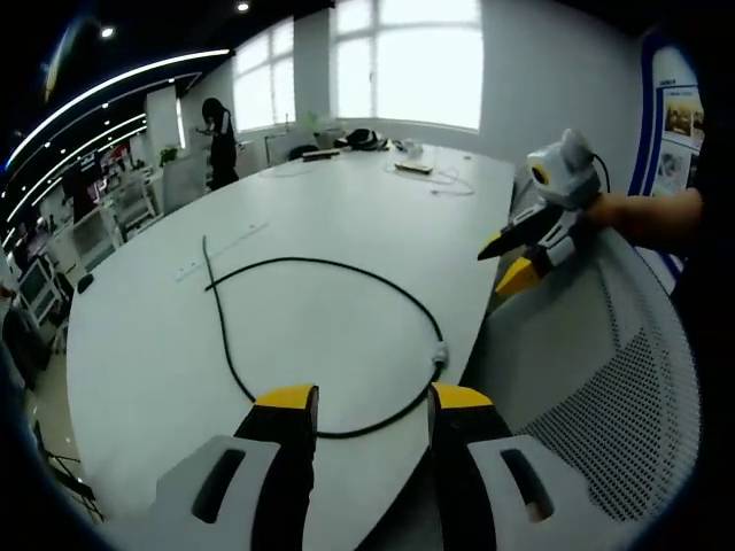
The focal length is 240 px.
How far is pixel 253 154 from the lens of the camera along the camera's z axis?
108.31 inches

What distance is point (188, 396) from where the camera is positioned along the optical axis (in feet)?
0.769

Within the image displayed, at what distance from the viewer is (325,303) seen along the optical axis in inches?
15.03

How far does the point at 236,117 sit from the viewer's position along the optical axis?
3020 millimetres

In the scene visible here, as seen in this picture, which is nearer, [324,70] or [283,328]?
[283,328]

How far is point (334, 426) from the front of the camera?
0.233m

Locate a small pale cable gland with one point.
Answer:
[441,356]

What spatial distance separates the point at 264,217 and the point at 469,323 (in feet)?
1.947

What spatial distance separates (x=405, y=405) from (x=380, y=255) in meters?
0.302

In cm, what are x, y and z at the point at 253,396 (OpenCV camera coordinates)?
(-14.8, 14.9, 25.1)

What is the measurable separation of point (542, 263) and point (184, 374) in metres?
0.484

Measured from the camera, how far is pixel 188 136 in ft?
12.200

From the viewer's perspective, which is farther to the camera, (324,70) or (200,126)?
(200,126)

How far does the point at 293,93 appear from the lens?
2.354m

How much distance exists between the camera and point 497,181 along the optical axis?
37.72 inches

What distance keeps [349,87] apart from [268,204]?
7.823 ft

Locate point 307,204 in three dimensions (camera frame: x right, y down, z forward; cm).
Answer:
(-19.5, -21.7, 69.5)
